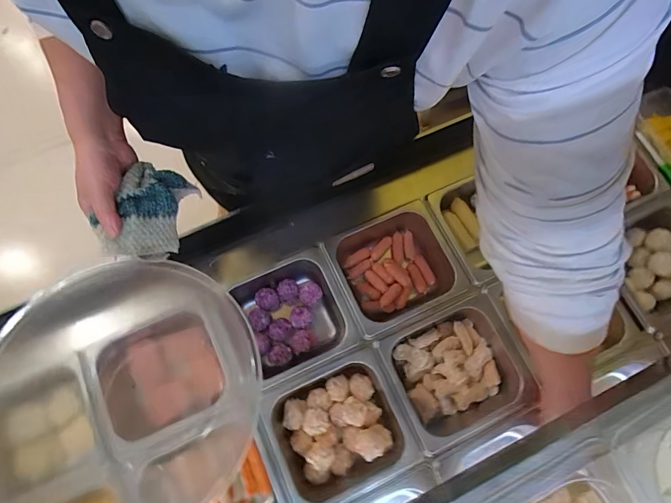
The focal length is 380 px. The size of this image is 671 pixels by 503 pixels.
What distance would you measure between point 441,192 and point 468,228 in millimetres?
73

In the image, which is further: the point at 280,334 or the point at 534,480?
the point at 280,334

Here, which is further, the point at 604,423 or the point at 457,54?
the point at 604,423

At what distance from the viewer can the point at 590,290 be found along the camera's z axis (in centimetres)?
30.2

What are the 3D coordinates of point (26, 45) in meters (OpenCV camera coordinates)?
(-1.684, -1.120, 2.072)

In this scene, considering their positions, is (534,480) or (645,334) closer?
(534,480)

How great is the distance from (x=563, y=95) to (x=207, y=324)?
474mm

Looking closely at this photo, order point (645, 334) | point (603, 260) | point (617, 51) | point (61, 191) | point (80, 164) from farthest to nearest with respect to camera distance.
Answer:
1. point (61, 191)
2. point (645, 334)
3. point (80, 164)
4. point (603, 260)
5. point (617, 51)

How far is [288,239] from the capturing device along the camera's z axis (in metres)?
0.66

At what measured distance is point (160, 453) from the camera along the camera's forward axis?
0.47 metres

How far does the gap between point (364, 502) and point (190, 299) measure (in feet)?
1.13

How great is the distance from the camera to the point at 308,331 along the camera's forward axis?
568 millimetres

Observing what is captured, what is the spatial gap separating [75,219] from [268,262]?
1867mm

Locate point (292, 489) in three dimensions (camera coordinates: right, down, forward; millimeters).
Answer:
(-54, 294, 470)

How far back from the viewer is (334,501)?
1.545ft

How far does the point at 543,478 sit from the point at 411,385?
282 millimetres

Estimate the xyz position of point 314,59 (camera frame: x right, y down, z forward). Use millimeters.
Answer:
(-13, -124, 245)

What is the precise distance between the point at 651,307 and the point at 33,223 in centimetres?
232.4

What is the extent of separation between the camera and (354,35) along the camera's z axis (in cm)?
23.1

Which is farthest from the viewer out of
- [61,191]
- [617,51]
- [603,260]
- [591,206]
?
[61,191]

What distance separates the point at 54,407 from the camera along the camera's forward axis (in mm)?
525

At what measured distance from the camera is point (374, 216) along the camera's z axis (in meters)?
0.64

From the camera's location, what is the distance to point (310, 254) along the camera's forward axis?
56.1 centimetres
